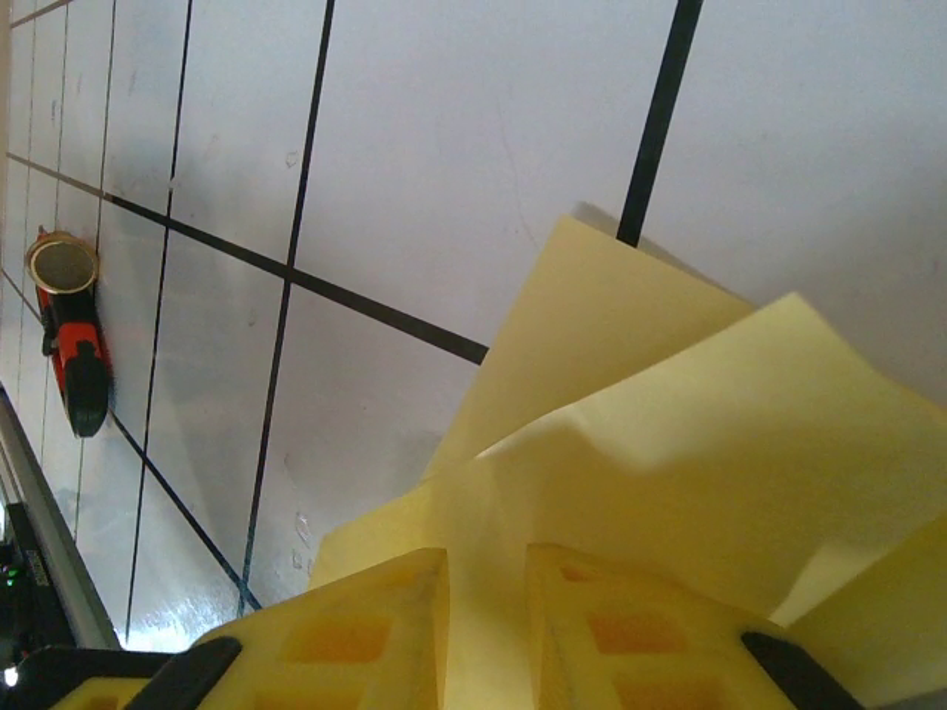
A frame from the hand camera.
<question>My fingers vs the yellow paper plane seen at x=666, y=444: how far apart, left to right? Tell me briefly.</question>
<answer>Approximately 2.5 centimeters right.</answer>
